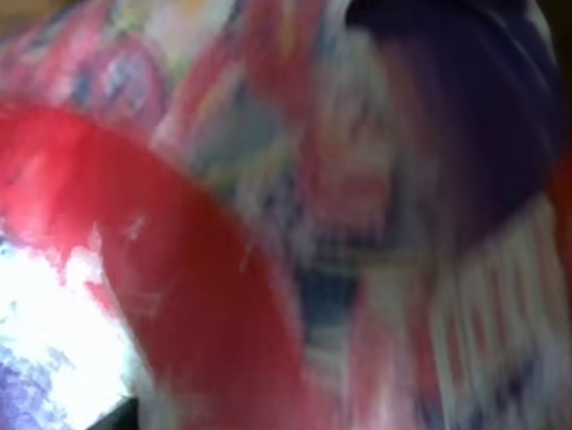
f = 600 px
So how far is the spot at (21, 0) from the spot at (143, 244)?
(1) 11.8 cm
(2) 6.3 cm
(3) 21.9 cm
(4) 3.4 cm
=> 1
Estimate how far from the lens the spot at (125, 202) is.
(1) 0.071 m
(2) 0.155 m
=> 1
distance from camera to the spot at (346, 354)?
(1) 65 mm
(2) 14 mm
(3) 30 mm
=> 1
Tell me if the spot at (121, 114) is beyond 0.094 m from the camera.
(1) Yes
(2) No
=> 2
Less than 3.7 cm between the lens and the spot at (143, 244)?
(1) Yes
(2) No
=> 2
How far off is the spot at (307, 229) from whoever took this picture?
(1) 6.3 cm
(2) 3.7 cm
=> 1
